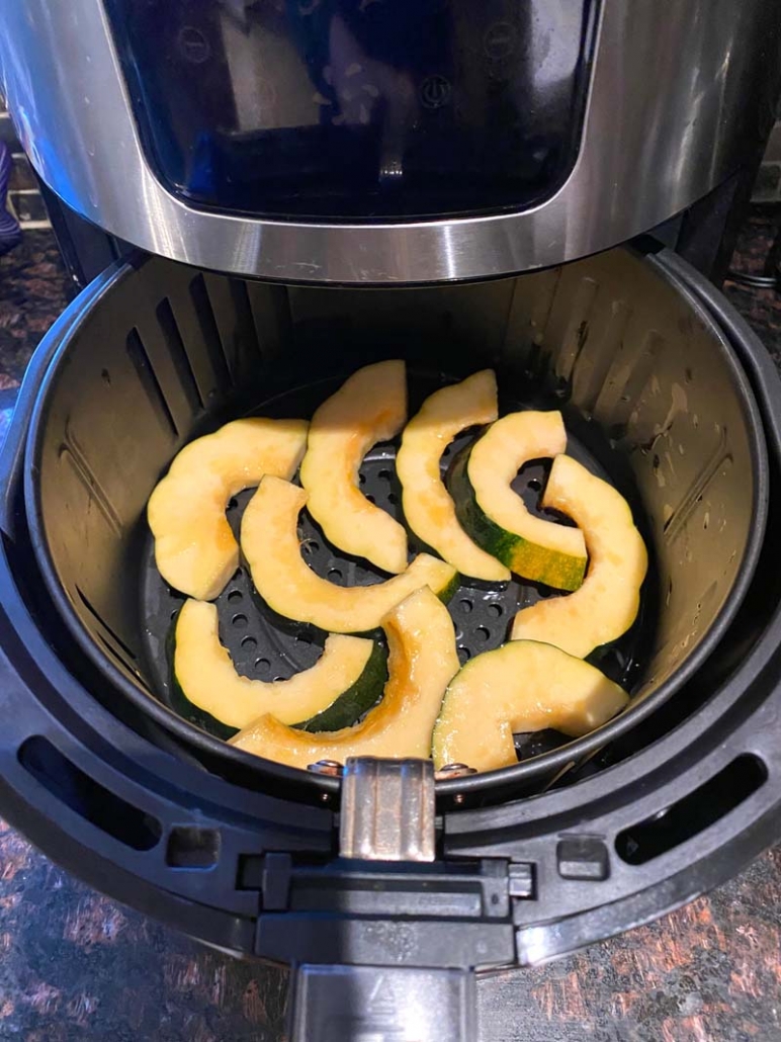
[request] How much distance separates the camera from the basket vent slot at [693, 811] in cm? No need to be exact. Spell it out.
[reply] twenty-eight centimetres
